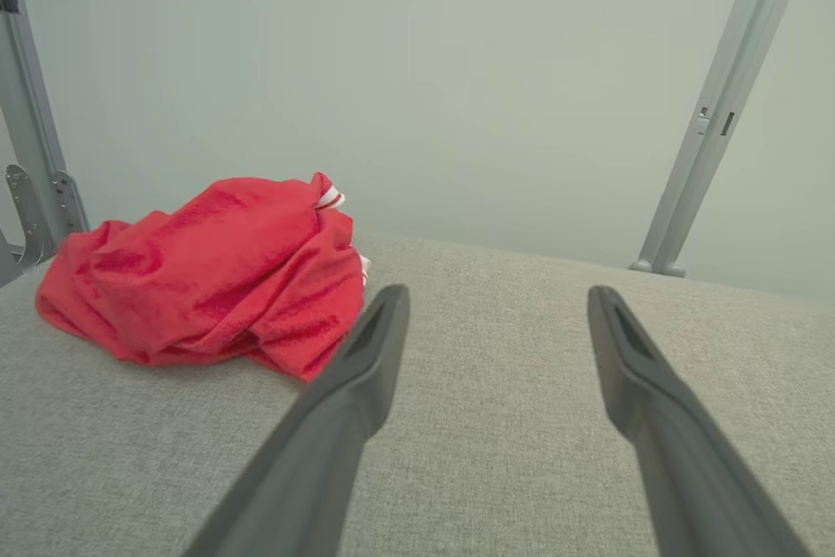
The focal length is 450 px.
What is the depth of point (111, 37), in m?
0.603
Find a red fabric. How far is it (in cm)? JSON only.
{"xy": [219, 282], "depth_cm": 23.9}
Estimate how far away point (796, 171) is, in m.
0.704
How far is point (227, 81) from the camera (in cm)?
63.6
